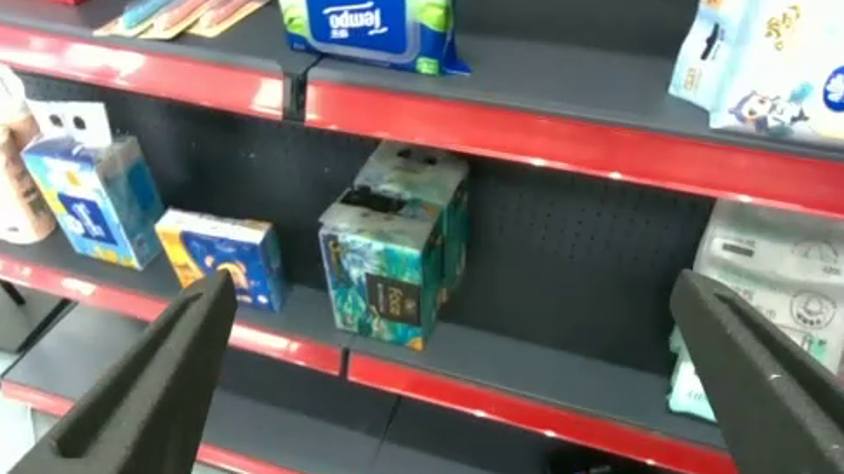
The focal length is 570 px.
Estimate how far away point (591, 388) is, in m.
0.745
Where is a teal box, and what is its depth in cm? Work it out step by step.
Position in the image: (96, 186)
Edge pixels: (73, 139), (145, 264)
Apparent size = sqrt((145 - 73)**2 + (264 - 139)**2) = 144 px
True size ~ 19.5 cm
Depth = focal length * true size / apparent size = 570 * 19.5 / 144 = 77.2 cm
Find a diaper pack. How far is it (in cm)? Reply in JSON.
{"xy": [810, 66], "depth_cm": 39.5}
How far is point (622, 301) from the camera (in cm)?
84.3
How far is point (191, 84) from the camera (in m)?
0.543
